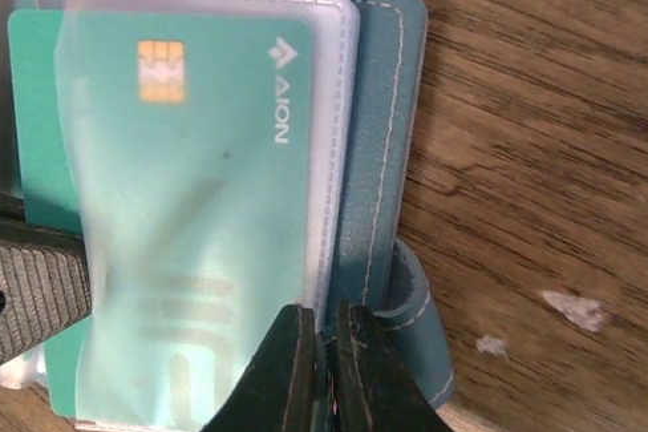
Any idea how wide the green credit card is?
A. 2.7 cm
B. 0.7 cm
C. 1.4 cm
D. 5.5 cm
D
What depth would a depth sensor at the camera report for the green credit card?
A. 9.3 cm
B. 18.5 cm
A
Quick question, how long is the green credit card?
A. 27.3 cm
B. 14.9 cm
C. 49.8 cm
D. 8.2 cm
D
